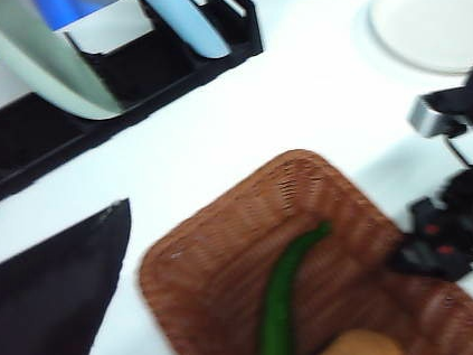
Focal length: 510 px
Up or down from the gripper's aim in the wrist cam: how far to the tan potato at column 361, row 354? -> Down: 21.2 cm
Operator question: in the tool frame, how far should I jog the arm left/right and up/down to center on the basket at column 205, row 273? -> Left: 9.0 cm / down: 22.6 cm
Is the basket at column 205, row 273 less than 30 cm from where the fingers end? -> No
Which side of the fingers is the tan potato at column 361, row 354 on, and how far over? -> Right: 4.0 cm
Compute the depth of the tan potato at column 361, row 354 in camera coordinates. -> 35.7 cm
